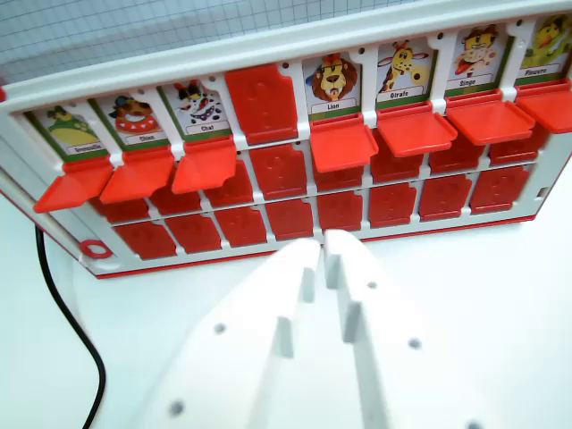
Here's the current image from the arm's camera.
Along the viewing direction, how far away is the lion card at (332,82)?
13.6 centimeters

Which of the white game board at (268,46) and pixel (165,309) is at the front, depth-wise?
the white game board at (268,46)

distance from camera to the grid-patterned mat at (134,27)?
11.2 centimeters

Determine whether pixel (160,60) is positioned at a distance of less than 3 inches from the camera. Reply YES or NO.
NO

